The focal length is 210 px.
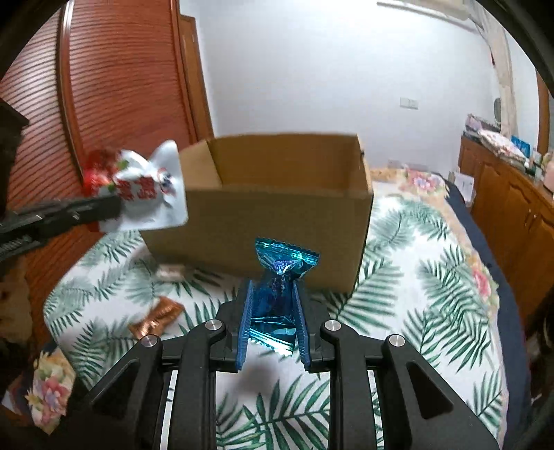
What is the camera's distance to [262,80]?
162.6 centimetres

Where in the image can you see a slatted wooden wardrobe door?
(121,87)

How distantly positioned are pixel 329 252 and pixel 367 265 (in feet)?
0.315

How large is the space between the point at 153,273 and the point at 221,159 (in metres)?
0.268

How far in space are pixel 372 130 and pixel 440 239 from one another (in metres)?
1.744

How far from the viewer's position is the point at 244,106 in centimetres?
183.7

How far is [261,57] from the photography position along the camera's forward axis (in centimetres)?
148.0

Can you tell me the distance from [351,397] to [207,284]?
23.4 cm

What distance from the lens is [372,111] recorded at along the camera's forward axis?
1.505 meters

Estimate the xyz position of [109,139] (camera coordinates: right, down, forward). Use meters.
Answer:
(-0.657, -0.365, 0.621)

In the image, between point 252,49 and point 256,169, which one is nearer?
point 256,169

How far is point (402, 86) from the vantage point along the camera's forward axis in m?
1.251

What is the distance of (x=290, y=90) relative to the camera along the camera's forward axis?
5.333 ft

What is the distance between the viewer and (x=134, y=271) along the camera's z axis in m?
0.280

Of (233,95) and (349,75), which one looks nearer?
(349,75)

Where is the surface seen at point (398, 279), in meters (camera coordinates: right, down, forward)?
(0.153, 0.060, 0.220)

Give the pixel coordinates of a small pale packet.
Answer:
(169,271)

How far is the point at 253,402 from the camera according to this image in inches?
5.30

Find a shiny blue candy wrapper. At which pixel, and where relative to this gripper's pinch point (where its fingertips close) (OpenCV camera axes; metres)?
(280,276), offset (0.004, -0.012, -0.019)

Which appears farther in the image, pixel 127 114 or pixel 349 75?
pixel 349 75

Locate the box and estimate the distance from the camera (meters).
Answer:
[270,228], 0.189 meters
